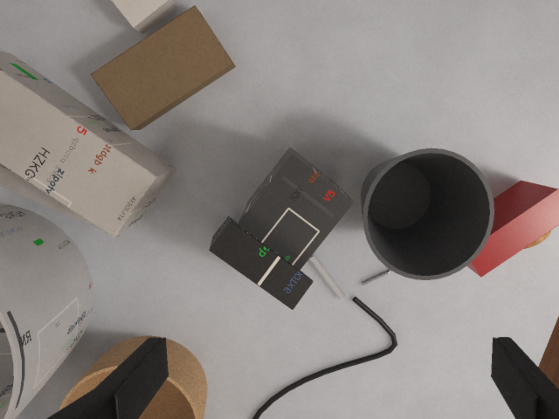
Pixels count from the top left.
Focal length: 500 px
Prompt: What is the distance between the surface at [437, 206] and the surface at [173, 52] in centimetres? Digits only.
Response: 23.1

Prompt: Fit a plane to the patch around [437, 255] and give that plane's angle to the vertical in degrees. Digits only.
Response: 8

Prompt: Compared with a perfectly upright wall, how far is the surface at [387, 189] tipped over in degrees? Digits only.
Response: 90

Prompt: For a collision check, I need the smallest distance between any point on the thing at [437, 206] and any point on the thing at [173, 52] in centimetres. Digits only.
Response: 13.0

